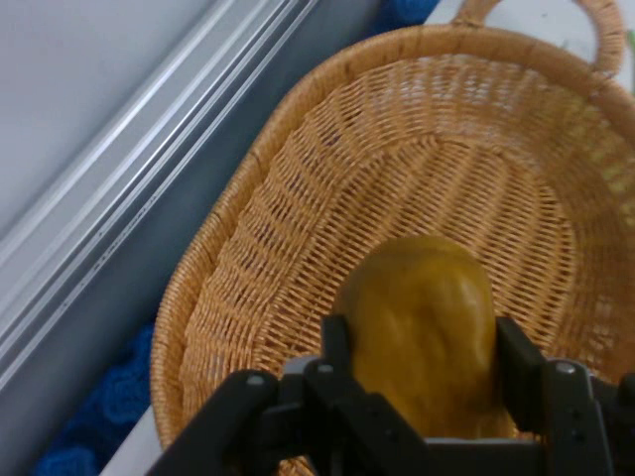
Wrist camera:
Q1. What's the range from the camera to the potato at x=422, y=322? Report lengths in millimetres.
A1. 162 millimetres.

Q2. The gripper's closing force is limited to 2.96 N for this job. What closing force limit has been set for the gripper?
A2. 2.96 N

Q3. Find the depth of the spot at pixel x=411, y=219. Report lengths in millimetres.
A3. It's about 426 millimetres away.

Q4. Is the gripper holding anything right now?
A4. Yes, it is holding a rounded, brownish-yellow object that looks like a potato.

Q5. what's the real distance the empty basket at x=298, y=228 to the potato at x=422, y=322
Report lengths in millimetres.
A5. It comes to 265 millimetres.

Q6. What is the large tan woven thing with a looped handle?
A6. It is a wicker-style basket.

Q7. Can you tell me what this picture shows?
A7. A black gripper holds a rounded brownish-yellow object over a woven tan basket, with a silvery metal rail or frame alongside and some blue material showing at the edges.

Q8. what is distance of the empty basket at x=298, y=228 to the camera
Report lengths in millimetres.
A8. 422 millimetres.

